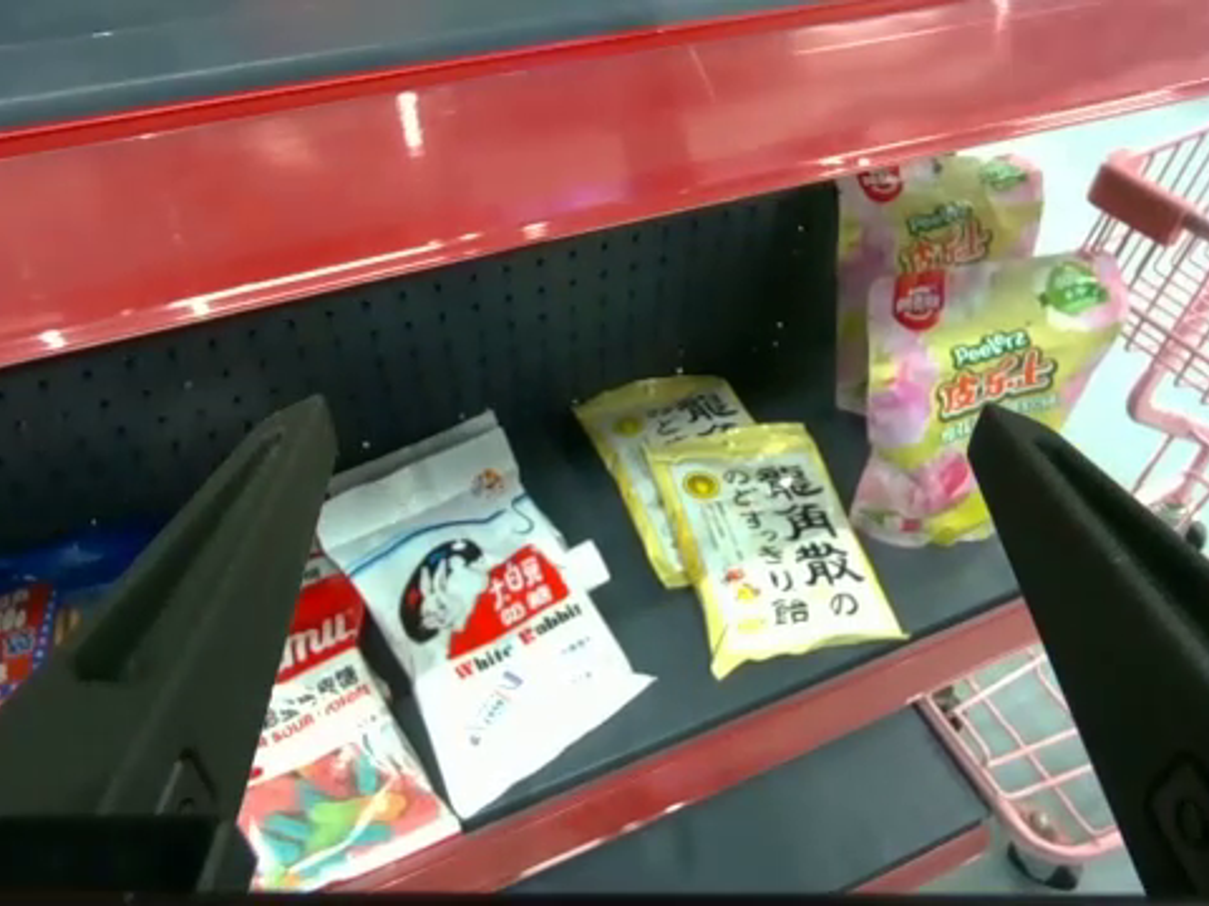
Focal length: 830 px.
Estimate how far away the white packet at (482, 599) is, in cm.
53.9
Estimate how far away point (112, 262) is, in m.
0.16
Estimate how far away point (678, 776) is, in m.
0.51
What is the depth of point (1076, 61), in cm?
22.3
